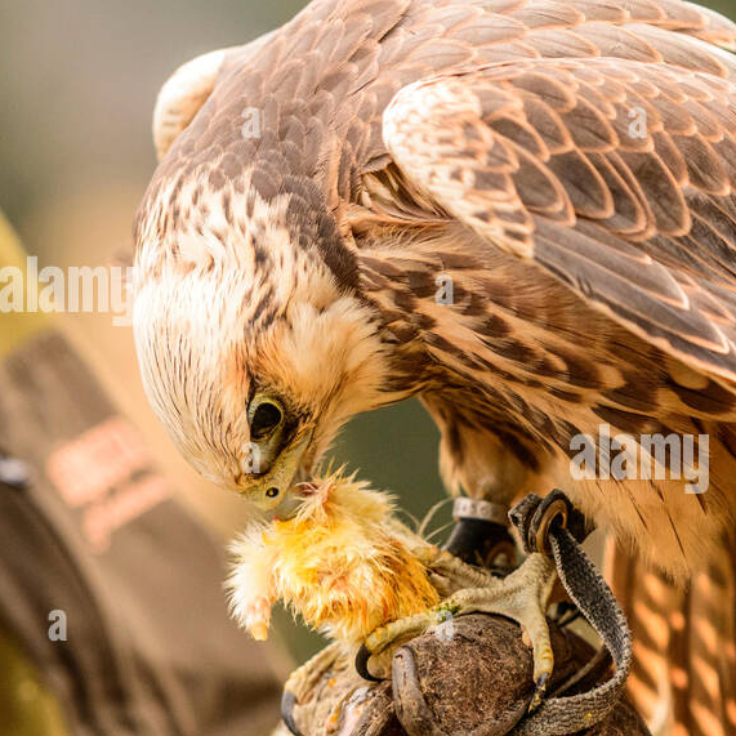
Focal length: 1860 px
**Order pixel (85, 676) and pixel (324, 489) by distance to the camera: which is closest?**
Pixel (324, 489).

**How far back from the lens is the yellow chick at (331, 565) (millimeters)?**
540 mm.

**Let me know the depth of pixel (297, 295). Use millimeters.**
526 mm.

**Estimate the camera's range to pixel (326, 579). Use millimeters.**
538 mm.

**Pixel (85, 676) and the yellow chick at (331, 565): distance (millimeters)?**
206 mm.

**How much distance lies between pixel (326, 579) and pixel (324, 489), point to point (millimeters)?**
31 mm.

